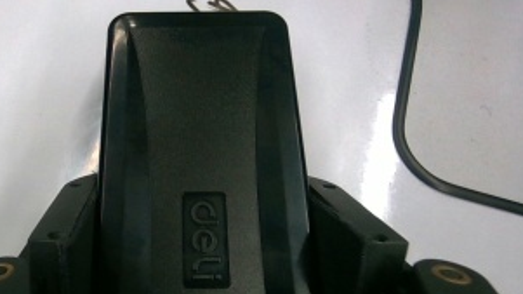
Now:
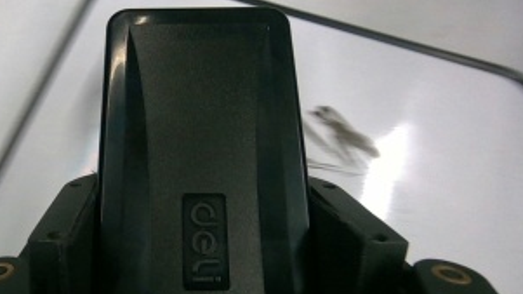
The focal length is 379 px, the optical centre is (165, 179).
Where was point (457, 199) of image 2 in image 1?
[332, 69]
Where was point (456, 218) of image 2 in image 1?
[330, 84]
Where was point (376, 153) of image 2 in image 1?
hidden
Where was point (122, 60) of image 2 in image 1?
moved
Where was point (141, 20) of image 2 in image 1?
moved
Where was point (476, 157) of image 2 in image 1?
[351, 36]
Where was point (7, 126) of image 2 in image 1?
out of view
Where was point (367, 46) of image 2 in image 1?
out of view
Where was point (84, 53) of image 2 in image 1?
out of view
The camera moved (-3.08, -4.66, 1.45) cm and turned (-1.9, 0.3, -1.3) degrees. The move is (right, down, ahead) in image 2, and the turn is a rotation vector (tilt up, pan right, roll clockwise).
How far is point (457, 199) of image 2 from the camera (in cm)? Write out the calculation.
Same point in image 1: (332, 69)
Lens distortion: small
With the camera's turn undone = (332, 69) rotated by (1.9, -0.3, 1.3) degrees = (334, 59)
Disparity in y = 59 - 199 = -140 px
Pixels from centre = 59 - 179 = -120 px
Depth = (focal length * move down - pixels from centre * move ahead) / disparity = (379 * (-4.66) - (-120) * 1.45) / (-140) = (-1766.14 - (-174)) / (-140) = -1592.14 / (-140) = 11.4 cm
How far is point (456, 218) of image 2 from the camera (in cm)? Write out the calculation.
Same point in image 1: (330, 84)
Lens distortion: small
With the camera's turn undone = (330, 84) rotated by (1.9, -0.3, 1.3) degrees = (331, 75)
Disparity in y = 75 - 218 = -143 px
Pixels from centre = 75 - 179 = -104 px
Depth = (focal length * move down - pixels from centre * move ahead) / disparity = (379 * (-4.66) - (-104) * 1.45) / (-143) = (-1766.14 - (-150.8)) / (-143) = -1615.34 / (-143) = 11.3 cm
